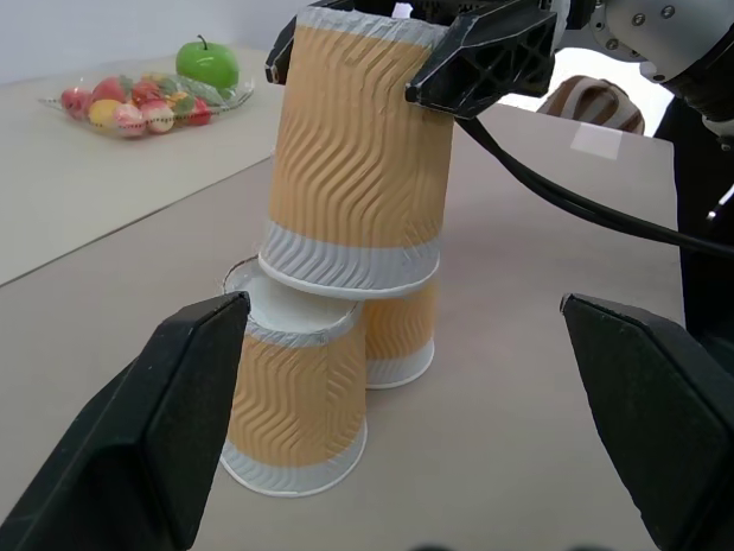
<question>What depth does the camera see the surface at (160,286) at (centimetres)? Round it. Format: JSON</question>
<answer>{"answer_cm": 30}</answer>
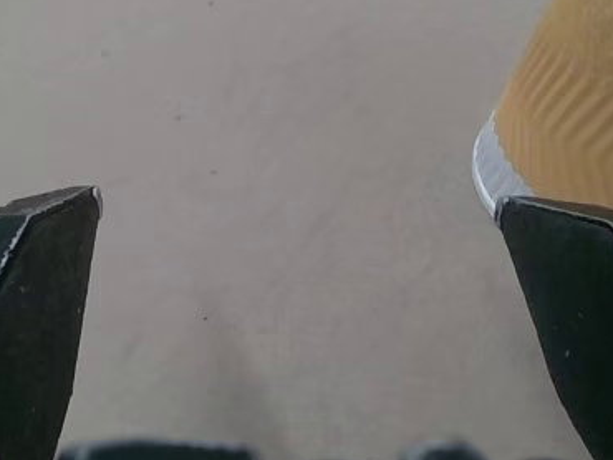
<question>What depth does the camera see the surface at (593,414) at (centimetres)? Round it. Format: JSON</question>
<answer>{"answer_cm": 8}</answer>
